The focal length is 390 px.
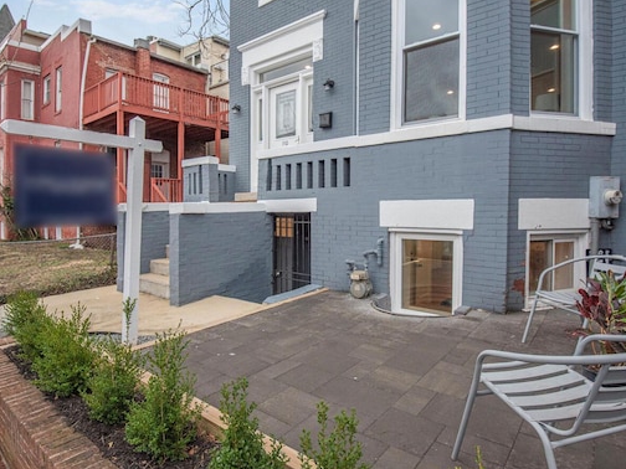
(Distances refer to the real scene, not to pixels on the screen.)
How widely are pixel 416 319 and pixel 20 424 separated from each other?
3.54m

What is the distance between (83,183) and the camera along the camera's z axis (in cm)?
311

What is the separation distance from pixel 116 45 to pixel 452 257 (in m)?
14.8

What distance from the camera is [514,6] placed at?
14.2 feet

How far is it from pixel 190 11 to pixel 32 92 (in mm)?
12261

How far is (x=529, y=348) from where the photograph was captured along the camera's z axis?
3400 mm

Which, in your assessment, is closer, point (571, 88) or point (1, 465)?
point (1, 465)

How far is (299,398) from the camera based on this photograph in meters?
2.62

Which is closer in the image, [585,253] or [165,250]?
[585,253]

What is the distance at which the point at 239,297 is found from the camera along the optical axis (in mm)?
6290

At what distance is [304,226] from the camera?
636 cm

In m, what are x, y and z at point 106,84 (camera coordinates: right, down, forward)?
(-6.41, -4.64, 11.82)

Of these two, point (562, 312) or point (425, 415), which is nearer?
point (425, 415)

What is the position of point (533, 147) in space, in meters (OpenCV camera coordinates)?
(2.48, -0.99, 4.37)

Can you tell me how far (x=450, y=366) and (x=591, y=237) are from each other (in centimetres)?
291

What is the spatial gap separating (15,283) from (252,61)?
6.58 meters

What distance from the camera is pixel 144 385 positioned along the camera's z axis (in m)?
2.58

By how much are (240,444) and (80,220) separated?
2362 millimetres

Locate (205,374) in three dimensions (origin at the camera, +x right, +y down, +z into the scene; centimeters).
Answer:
(-85, 110, 305)

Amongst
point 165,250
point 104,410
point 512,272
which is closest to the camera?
point 104,410

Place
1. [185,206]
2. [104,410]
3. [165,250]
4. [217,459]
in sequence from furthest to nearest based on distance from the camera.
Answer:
1. [165,250]
2. [185,206]
3. [104,410]
4. [217,459]

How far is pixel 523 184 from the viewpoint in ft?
14.3

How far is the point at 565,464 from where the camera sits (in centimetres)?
194
